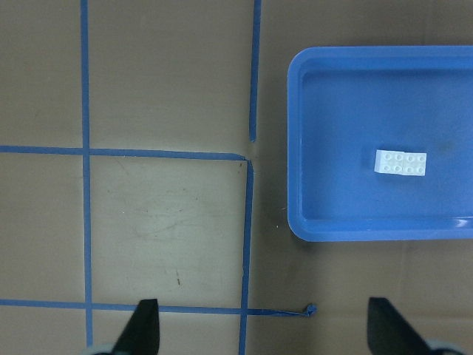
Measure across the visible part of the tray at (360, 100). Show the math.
Real size ≈ 26.5 cm
Edge pixels: (380, 46), (380, 239)
Apparent size = 239 − 46 = 193 px
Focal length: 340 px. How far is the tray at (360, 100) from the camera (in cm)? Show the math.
Depth = focal length × real size / apparent size = 340 × 26.5 / 193 = 46.7 cm
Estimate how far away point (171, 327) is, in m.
0.536
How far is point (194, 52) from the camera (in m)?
0.484
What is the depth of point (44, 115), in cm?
49.4
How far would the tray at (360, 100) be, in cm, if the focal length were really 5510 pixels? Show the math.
Depth = focal length × real size / apparent size = 5510 × 26.5 / 193 = 756.6 cm
